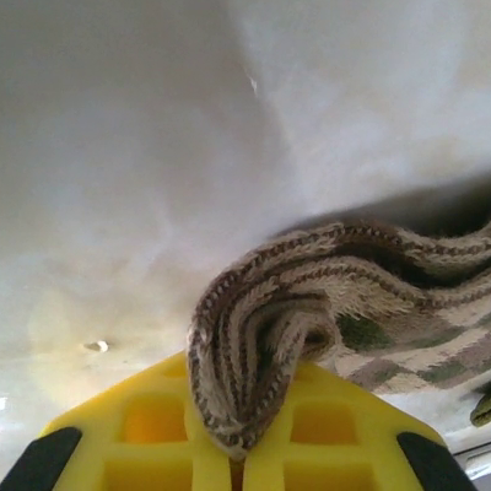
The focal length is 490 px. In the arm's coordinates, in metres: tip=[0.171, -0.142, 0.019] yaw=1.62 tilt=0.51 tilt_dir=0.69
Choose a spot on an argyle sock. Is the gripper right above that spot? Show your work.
Argyle sock: pixel (340, 295)
Going straight down, the gripper lands at: (222, 332)
Error right in the image ≈ 0.020 m
Error up in the image ≈ 0.017 m
Image right, in the arm's axes = (cos(yaw), sin(yaw)) = (cos(1.62), sin(1.62)) = (-0.049, 0.999)
Image up, in the arm's axes = (-sin(yaw), cos(yaw)) = (-0.999, -0.049)
Move = error right × image right + error up × image up = 0.020 × (-0.049, 0.999) + 0.017 × (-0.999, -0.049) = (-0.018, 0.019) m
Target = tip + move = (0.171, -0.142) + (-0.018, 0.019) = (0.153, -0.123) m
Length of the move = √((-0.018)² + 0.019²) = 0.026 m
Lined up (within 0.02 m)? 0.026 ≥ 0.02, so no
